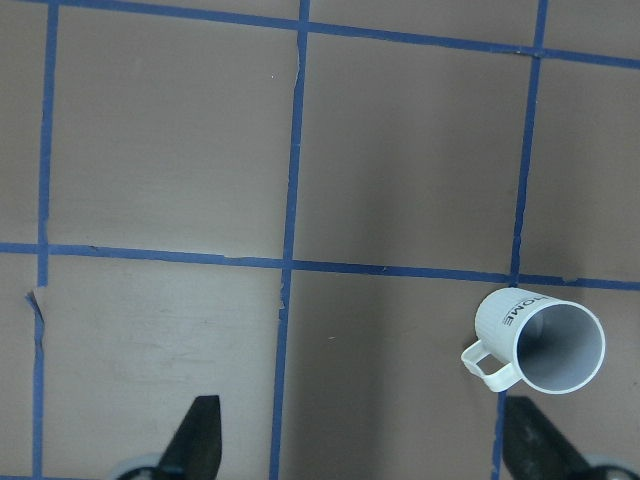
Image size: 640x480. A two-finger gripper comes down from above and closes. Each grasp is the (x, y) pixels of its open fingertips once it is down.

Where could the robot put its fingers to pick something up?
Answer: [[520, 386], [526, 289]]

